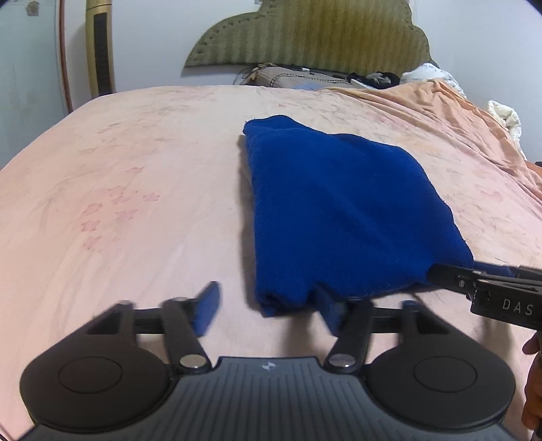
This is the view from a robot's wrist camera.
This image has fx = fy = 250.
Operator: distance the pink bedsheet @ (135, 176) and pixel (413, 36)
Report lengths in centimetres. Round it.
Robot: 212
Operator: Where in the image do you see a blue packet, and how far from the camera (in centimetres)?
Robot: No blue packet in this image.
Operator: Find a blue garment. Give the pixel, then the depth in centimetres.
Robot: (342, 210), 20 centimetres
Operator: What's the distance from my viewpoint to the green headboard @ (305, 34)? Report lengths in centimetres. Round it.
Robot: 118
